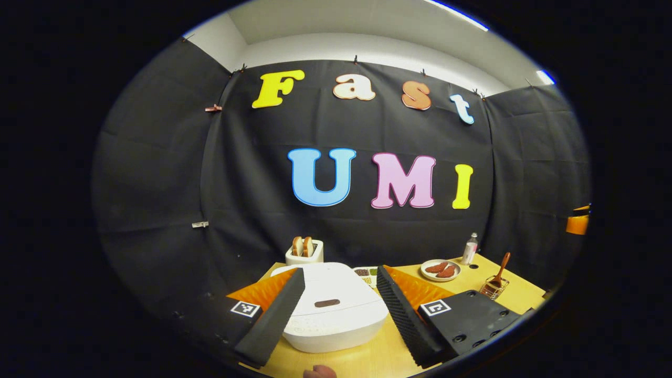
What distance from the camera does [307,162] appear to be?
77.6 centimetres

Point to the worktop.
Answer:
[378, 357]

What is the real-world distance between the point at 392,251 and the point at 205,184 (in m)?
1.070

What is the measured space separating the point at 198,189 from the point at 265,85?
2.555ft

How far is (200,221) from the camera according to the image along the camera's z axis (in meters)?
0.662

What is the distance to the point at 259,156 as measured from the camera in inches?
30.30

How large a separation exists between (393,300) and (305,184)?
726 millimetres

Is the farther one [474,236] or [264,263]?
[264,263]

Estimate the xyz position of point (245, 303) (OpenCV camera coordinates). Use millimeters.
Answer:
(-51, 70, 63)

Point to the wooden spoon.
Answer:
[497,279]

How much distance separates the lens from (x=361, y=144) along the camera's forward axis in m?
0.786

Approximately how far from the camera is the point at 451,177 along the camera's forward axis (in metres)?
0.785

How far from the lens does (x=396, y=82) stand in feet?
2.571

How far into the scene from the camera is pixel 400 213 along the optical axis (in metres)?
0.776

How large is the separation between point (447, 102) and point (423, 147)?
0.483 meters

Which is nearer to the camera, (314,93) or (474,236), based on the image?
(474,236)

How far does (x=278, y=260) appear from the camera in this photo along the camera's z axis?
798mm

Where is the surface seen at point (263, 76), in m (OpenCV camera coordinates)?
(-0.469, -0.844, 0.747)

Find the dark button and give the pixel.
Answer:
(326, 303)
